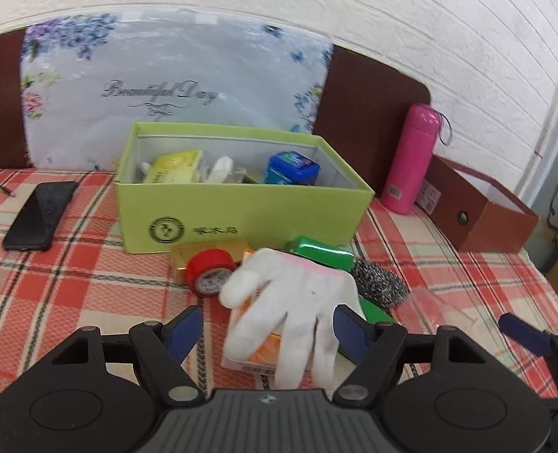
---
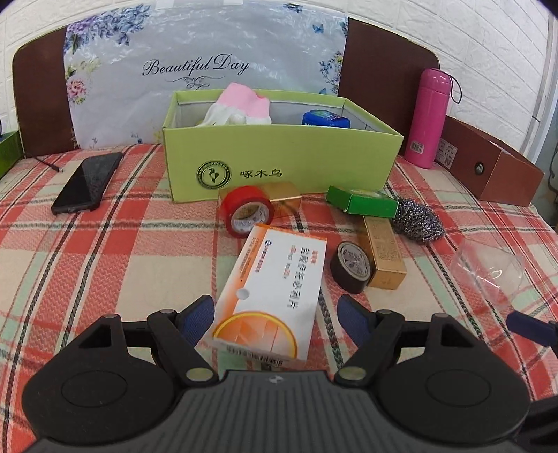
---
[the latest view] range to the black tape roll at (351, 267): 0.205 m
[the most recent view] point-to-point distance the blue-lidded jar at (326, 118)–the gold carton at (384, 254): 0.211 m
